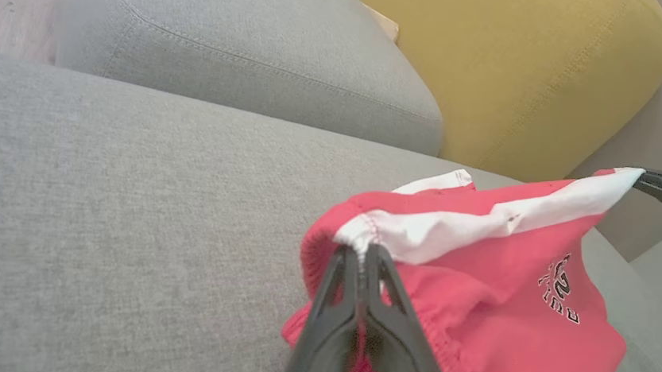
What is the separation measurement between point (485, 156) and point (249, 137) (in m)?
0.559

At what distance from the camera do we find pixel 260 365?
153 mm

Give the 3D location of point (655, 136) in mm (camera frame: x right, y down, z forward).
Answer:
(649, -103, 728)

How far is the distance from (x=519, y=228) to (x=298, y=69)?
1.283 feet

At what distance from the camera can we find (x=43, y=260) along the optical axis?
14.7 centimetres

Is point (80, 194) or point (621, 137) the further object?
point (621, 137)

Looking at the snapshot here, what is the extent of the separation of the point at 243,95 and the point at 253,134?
8.53 inches

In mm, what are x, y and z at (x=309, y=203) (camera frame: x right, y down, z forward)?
(-13, 12, 246)

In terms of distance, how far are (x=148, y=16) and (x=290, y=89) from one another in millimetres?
172

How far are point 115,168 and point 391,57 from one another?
61.3cm

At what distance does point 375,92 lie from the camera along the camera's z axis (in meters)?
0.595

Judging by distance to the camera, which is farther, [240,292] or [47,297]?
[240,292]

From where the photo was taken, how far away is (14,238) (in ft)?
0.487

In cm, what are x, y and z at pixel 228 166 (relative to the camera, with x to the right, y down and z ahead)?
(-6.1, -1.1, 24.2)

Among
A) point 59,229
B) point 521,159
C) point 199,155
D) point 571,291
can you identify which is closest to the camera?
point 59,229

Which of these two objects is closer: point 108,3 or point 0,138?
point 0,138

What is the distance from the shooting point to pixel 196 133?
0.256m

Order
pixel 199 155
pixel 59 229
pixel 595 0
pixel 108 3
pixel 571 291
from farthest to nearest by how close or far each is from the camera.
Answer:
pixel 595 0 > pixel 108 3 > pixel 571 291 > pixel 199 155 > pixel 59 229

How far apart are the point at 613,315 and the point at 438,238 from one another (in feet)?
1.150

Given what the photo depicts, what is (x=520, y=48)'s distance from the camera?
668mm

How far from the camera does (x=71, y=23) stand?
495 mm

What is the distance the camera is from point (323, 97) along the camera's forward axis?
21.40 inches

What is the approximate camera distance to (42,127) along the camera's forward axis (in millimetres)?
199
